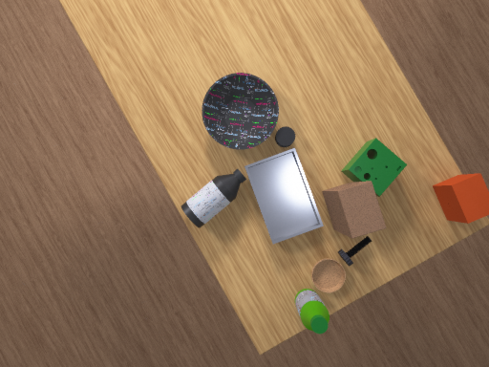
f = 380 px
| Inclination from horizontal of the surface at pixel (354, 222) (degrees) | 0° |
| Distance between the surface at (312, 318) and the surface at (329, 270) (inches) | 6.4 inches |
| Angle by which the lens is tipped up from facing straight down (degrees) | 1° |
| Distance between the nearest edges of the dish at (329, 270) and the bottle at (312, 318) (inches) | 0.4 inches |
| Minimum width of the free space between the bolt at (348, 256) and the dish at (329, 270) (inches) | 0.4 inches |
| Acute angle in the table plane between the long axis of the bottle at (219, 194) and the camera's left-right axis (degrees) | 40° |
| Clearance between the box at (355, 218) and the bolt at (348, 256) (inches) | 1.2 inches |
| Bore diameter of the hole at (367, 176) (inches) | 0.5 inches |
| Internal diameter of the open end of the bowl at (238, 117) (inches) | 6.0 inches |
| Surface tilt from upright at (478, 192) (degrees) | 90° |
